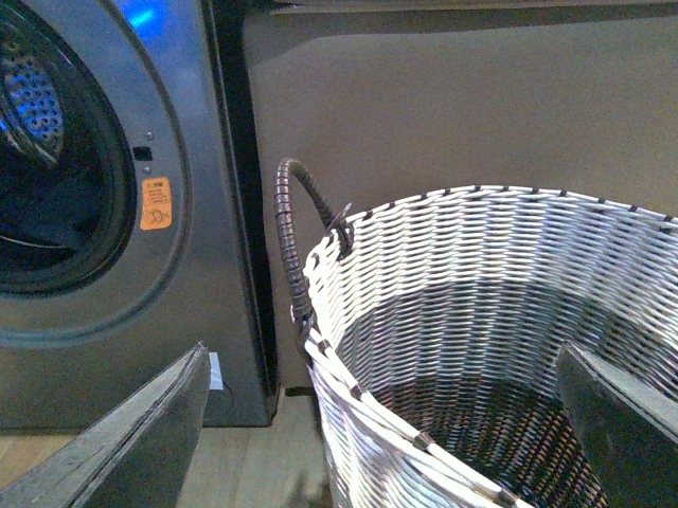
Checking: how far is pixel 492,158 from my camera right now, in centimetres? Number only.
35.7

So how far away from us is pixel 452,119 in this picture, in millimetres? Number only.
336

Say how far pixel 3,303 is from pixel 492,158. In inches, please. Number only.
22.9

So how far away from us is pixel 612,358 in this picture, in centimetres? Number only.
42.6

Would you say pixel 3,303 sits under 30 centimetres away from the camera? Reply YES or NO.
NO

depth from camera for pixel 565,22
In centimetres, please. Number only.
29.6

